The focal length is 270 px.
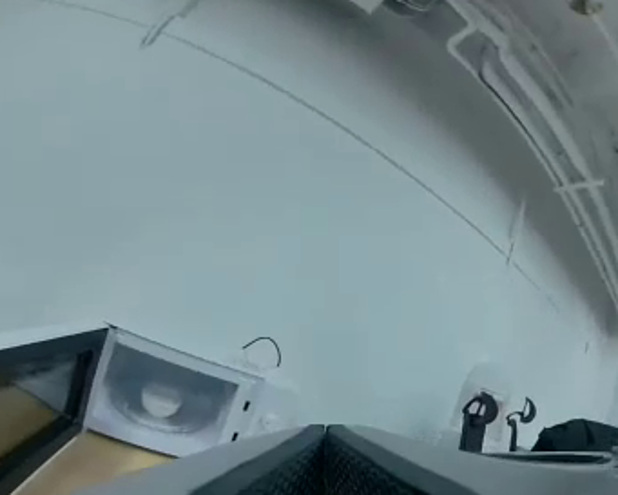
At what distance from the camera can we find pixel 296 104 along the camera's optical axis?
124.5 centimetres

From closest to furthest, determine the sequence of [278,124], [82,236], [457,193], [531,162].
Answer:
[82,236]
[278,124]
[457,193]
[531,162]

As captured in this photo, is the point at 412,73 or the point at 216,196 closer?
the point at 216,196

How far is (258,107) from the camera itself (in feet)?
3.84

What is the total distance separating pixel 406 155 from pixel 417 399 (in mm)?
1357

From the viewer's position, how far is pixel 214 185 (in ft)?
3.47

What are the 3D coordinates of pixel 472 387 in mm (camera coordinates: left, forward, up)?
(-1034, 1415, -854)

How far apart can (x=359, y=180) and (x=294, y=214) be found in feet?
1.28

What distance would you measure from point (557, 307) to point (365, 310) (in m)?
2.30

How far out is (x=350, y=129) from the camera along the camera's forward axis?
1341mm

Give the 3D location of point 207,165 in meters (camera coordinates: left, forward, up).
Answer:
(0.399, 1.055, 0.329)

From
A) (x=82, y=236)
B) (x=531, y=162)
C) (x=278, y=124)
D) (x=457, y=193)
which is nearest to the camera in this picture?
(x=82, y=236)

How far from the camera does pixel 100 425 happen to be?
0.39 meters

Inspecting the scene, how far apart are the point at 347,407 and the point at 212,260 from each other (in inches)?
34.91

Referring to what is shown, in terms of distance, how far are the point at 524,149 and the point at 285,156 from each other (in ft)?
7.53

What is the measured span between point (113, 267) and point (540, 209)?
3.09 metres

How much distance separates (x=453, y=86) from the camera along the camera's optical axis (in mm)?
1761

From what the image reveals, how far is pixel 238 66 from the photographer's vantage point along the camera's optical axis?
1160 millimetres

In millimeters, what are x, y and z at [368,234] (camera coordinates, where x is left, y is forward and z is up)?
(-284, 1293, 64)

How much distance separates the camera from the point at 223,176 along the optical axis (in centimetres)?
107.5

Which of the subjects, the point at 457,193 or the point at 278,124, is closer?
the point at 278,124

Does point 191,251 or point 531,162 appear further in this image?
point 531,162

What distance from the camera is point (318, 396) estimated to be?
1.08m
